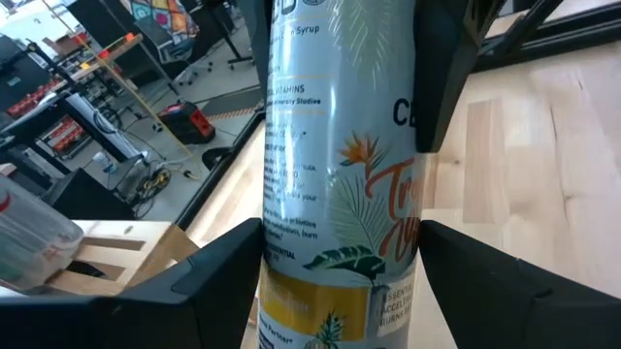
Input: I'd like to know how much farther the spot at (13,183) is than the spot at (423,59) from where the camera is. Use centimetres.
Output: 17.7
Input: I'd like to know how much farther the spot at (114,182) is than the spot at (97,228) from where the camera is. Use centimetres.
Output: 268.7
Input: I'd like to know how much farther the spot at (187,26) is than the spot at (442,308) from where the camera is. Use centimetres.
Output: 460.1
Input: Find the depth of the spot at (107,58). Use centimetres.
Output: 333.3
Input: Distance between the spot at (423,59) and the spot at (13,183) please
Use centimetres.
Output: 33.5
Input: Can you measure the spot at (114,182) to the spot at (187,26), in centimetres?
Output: 287.3
